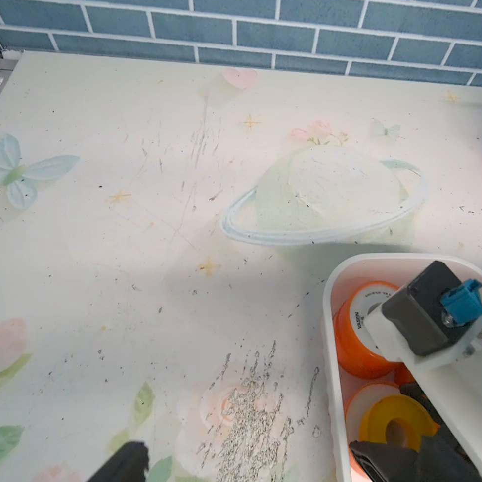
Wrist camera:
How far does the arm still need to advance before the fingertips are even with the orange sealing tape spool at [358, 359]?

0.157 m

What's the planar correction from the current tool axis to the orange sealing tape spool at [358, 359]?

0.068 m right and 0.119 m down

